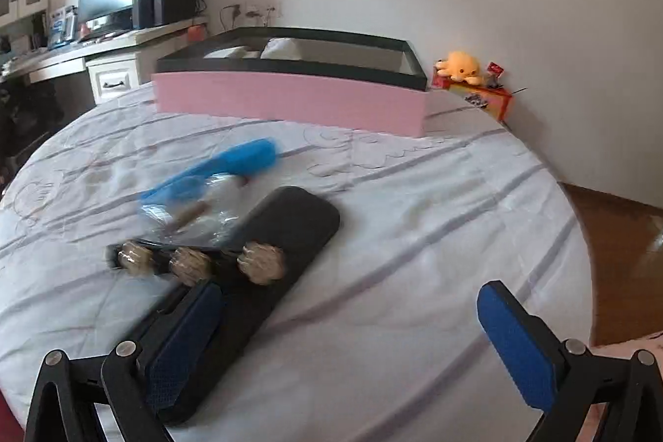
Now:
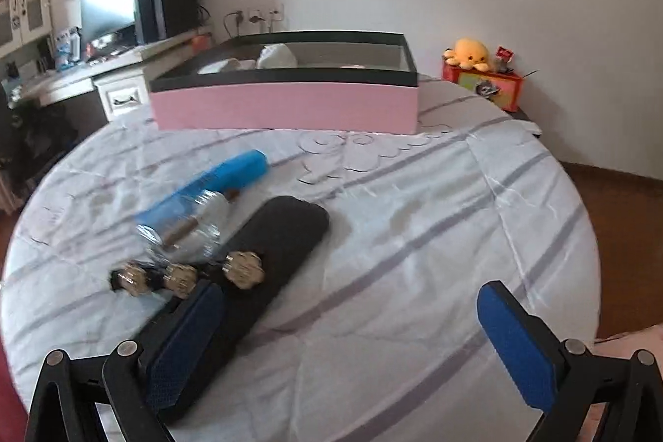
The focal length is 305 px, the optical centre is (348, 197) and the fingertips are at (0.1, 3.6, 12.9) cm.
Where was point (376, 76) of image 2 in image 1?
[384, 77]
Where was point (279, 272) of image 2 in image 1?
[294, 263]
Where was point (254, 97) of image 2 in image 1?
[260, 87]
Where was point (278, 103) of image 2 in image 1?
[285, 95]
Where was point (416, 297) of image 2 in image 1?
[434, 289]
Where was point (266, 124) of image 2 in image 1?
[270, 115]
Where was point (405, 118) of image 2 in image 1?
[411, 121]
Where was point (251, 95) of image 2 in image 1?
[257, 85]
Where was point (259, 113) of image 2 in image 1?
[264, 103]
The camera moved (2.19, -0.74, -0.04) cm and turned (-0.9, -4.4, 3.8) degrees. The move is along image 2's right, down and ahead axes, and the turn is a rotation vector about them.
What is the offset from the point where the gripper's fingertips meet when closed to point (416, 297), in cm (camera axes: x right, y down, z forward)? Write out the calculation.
In image 1: (434, 289)
Lens distortion: small
Corrected for the turn = (434, 289) rotated by (0.9, 4.4, -3.8) degrees = (465, 279)
Disparity in x = 465 - 416 = 49 px
Pixels from centre = 465 - 348 = 117 px
Depth = (focal length * move right - pixels from centre * move ahead) / disparity = (305 * 2.19 - 117 * (-0.04)) / 49 = (667.95 - (-4.68)) / 49 = 672.63 / 49 = 13.7 cm
Right of the camera ≈ 3.2 cm
Down from the camera ≈ 4.7 cm
Offset = (right, down, depth) - fingertips = (3.2, 4.7, 13.7) - (0.1, 3.6, 12.9) = (3.1, 1.1, 0.8) cm
Between the fingers? maybe
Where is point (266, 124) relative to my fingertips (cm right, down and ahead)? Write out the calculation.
In image 1: (270, 115)
Lens distortion: small
Corrected for the turn = (270, 115) rotated by (0.9, 4.4, -3.8) degrees = (289, 116)
Disparity in x = 289 - 266 = 23 px
Pixels from centre = 289 - 348 = -59 px
Depth = (focal length * move right - pixels from centre * move ahead) / disparity = (305 * 2.19 - (-59) * (-0.04)) / 23 = (667.95 - 2.36) / 23 = 665.59 / 23 = 28.9 cm
Right of the camera ≈ -8.2 cm
Down from the camera ≈ -7.3 cm
Offset = (right, down, depth) - fingertips = (-8.2, -7.3, 28.9) - (0.1, 3.6, 12.9) = (-8.3, -10.9, 16.0) cm
Between the fingers? no
